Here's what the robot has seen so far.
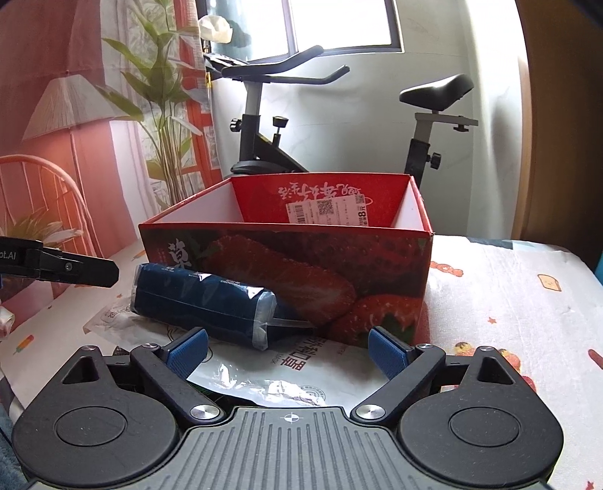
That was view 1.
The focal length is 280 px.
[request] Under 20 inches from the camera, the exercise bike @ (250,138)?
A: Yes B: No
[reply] B
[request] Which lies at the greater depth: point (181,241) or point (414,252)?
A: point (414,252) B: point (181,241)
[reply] B
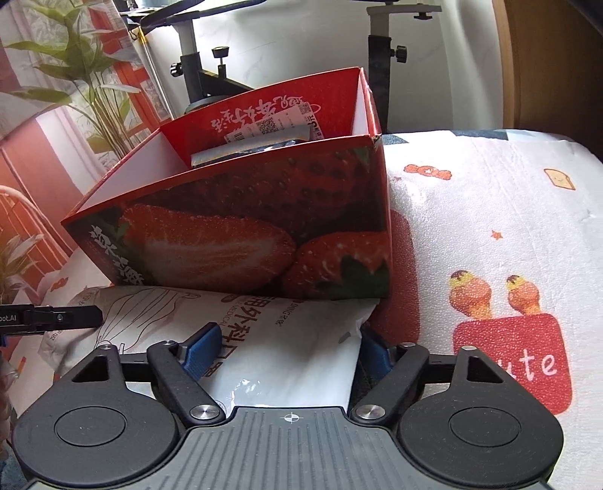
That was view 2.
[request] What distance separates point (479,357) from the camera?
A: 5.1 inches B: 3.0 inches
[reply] B
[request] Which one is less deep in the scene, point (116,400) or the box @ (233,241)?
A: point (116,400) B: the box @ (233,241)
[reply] A
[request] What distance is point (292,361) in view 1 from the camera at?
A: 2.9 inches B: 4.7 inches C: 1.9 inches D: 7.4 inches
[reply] D
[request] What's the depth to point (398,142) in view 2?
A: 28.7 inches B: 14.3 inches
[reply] B
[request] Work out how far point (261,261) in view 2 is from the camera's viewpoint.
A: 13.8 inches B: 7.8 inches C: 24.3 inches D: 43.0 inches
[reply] B
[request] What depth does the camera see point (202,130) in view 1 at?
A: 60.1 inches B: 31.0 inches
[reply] B
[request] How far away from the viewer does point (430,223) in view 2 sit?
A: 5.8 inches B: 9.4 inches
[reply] B
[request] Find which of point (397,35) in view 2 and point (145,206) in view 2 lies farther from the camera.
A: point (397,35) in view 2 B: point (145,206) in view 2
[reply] A
